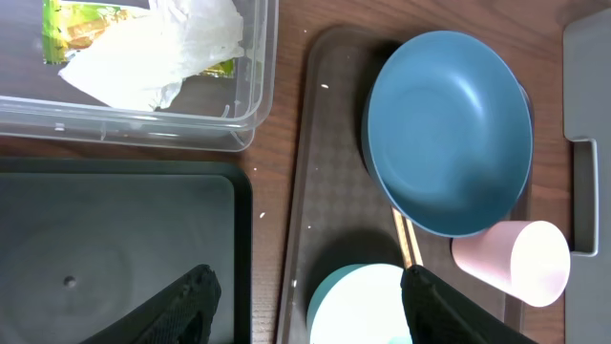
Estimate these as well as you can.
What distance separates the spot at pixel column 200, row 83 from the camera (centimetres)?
27.2 centimetres
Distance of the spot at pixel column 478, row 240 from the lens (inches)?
12.2 inches
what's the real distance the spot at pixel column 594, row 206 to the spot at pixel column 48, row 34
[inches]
23.2 inches
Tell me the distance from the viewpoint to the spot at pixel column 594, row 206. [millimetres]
391 millimetres
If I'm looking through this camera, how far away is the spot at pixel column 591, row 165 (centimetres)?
40.0 centimetres
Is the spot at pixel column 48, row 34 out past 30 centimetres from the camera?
no
